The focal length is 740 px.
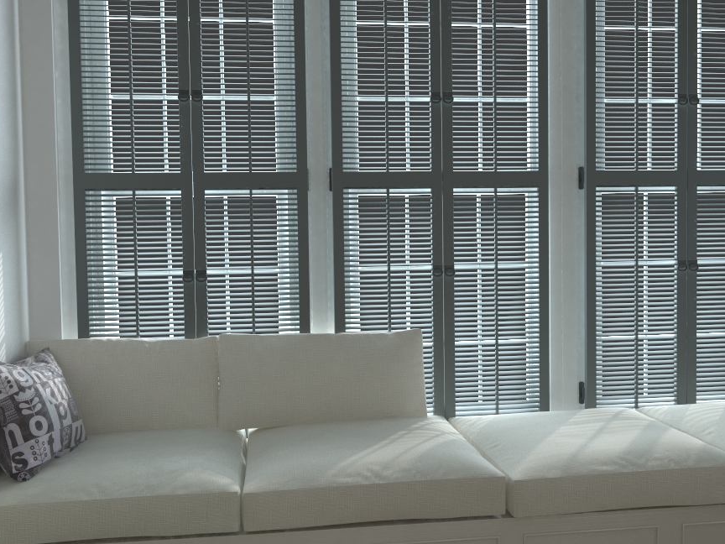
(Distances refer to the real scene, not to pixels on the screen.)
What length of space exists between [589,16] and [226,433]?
213 cm

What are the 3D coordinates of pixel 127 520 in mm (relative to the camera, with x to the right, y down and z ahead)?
(-653, 687, 2058)

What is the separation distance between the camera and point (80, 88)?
2.71 meters

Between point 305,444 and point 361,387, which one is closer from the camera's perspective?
point 305,444

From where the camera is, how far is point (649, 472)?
7.37 feet

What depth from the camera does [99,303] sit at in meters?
2.76

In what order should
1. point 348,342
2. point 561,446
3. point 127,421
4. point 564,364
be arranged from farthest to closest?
point 564,364
point 348,342
point 127,421
point 561,446

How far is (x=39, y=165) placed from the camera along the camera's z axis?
107 inches

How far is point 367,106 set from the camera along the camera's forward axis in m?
2.85

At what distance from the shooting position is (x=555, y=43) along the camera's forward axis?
3.01m

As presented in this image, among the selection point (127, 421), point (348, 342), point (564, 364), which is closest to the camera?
point (127, 421)

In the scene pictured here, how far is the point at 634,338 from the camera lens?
305 centimetres

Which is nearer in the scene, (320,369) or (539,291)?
(320,369)

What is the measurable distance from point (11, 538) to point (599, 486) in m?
1.67

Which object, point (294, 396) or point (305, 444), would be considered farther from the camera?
point (294, 396)

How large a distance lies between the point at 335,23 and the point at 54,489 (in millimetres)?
1881

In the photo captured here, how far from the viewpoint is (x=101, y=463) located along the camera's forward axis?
7.46 feet

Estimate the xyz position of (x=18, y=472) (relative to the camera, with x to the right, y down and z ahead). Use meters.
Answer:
(-0.99, 0.58, 2.13)

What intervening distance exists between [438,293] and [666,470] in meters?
1.05

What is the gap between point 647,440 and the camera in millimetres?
2431

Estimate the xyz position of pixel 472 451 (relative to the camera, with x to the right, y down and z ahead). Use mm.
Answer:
(355, 580, 2418)

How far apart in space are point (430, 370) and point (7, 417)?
1.51 m

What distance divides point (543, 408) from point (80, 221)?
76.0 inches
